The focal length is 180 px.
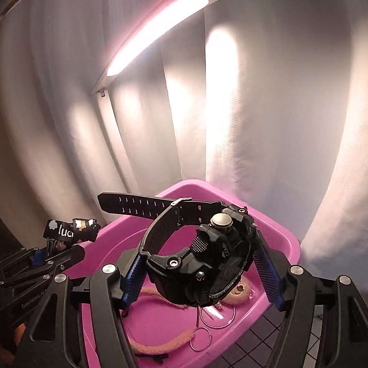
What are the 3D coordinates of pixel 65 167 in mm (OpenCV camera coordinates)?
(-318, -47, 399)

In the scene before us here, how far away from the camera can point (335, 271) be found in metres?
0.145

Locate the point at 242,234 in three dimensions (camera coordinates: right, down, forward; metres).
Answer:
(0.032, 0.029, 0.094)

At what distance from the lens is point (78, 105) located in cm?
30.9

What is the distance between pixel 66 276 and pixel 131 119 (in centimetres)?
37.6

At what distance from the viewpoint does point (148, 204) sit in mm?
138

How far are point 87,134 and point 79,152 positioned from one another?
4.3 centimetres

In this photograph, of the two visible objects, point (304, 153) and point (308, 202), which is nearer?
point (304, 153)

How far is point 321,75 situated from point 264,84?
74 millimetres

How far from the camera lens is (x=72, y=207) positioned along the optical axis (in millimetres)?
436

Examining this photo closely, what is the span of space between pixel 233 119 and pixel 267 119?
0.145 feet

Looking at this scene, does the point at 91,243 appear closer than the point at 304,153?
No

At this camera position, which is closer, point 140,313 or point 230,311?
point 230,311

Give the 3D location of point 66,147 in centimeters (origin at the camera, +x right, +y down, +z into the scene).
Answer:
(-29.4, -9.3, 36.6)

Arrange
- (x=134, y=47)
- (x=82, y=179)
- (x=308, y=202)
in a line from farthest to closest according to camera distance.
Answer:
(x=82, y=179)
(x=308, y=202)
(x=134, y=47)

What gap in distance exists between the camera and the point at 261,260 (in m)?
0.086

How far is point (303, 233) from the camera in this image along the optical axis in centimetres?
24.7

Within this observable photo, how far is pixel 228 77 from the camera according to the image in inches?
6.92

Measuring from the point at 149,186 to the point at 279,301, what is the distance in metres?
0.470

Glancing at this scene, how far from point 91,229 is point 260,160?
0.760 feet

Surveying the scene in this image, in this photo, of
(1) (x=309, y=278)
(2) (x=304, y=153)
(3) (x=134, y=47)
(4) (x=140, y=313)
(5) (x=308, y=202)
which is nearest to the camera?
(1) (x=309, y=278)

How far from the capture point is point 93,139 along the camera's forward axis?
0.368 meters

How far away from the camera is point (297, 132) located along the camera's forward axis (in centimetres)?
19.6
